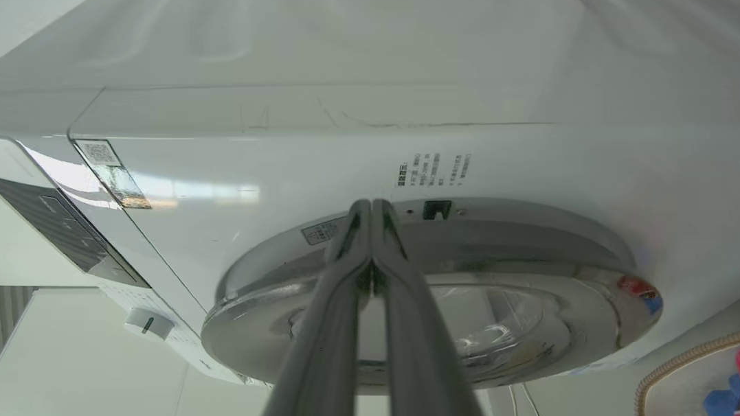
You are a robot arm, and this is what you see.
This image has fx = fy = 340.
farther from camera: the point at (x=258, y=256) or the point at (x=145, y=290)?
The point at (x=145, y=290)
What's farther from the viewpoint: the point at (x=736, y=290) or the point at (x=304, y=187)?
The point at (x=736, y=290)
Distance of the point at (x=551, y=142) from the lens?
0.214 m
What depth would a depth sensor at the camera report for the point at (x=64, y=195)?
0.235 m
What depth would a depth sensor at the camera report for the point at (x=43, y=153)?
0.205 m
